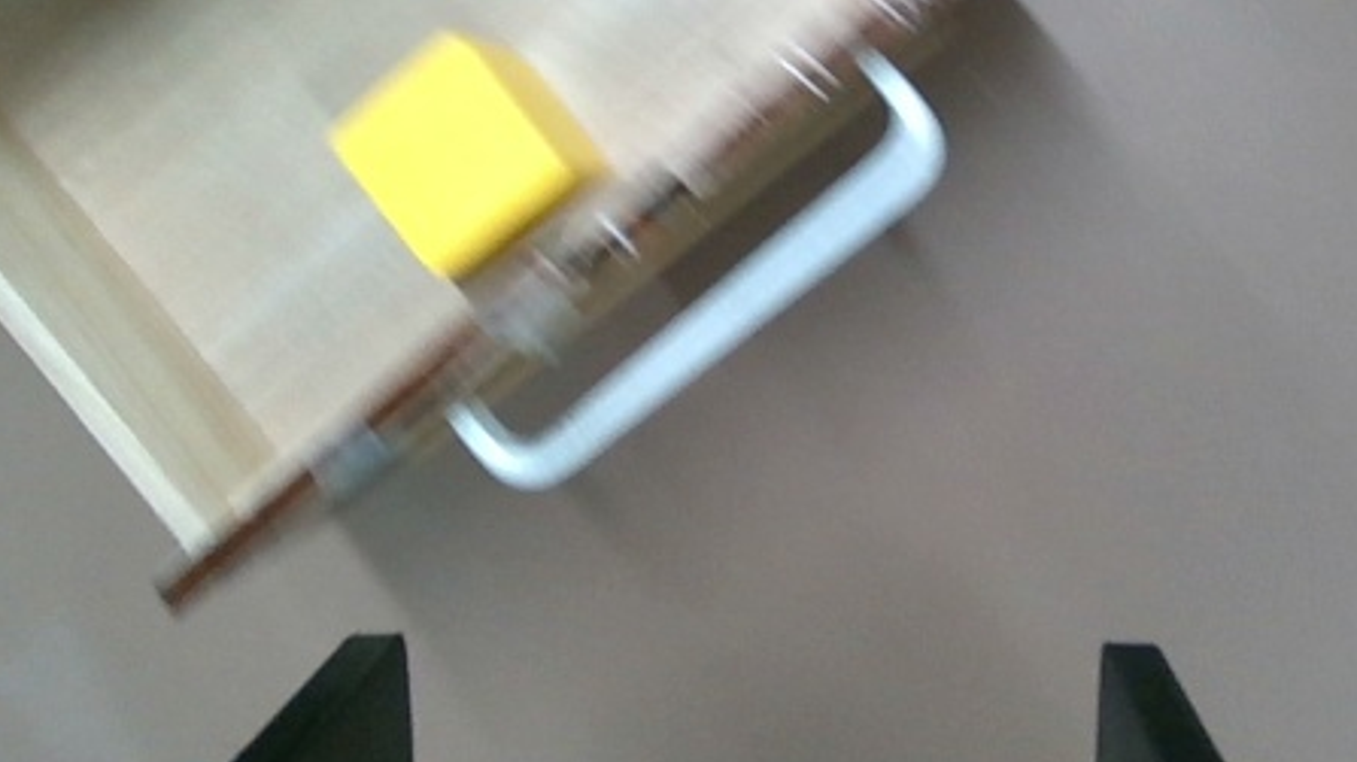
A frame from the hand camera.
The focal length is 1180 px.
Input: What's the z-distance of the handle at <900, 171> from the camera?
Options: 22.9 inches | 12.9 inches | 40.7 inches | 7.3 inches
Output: 12.9 inches
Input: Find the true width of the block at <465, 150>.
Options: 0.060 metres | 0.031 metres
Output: 0.060 metres
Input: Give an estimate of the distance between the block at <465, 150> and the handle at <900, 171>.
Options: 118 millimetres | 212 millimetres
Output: 118 millimetres
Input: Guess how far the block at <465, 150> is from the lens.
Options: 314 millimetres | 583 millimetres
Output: 314 millimetres
